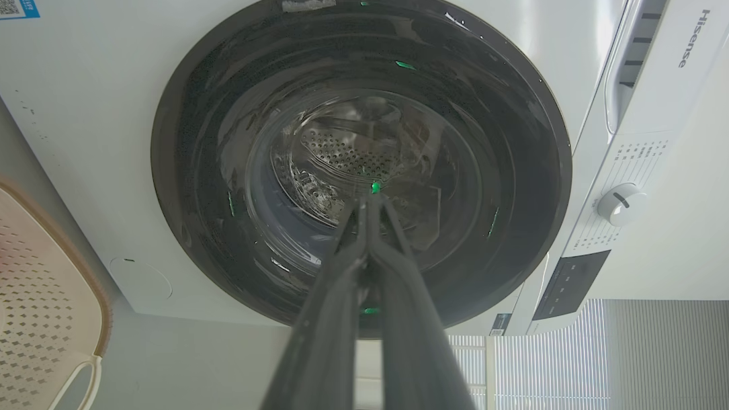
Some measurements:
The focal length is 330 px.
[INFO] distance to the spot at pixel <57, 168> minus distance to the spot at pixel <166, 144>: 95 mm
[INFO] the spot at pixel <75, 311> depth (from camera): 442 mm
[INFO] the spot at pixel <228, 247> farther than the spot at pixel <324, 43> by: 171 mm
